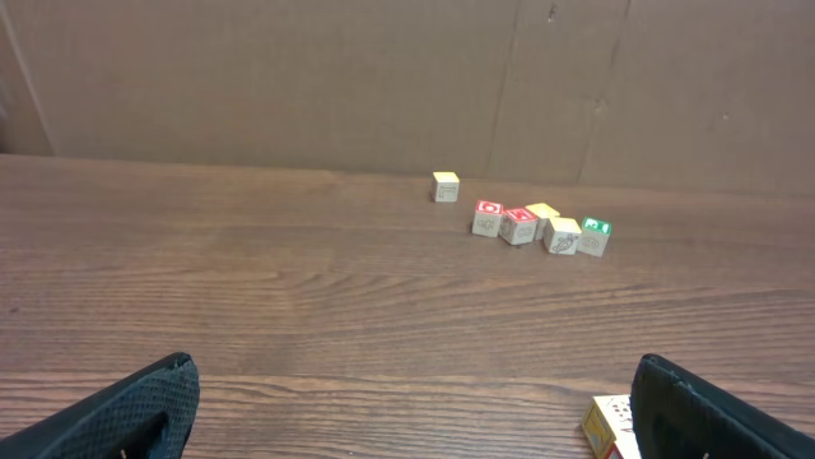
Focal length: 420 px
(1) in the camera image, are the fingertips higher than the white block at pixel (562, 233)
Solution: no
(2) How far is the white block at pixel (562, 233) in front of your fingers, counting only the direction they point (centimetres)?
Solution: 32.8
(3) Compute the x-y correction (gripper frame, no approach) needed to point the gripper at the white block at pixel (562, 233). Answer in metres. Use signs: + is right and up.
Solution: 0.164, -0.127
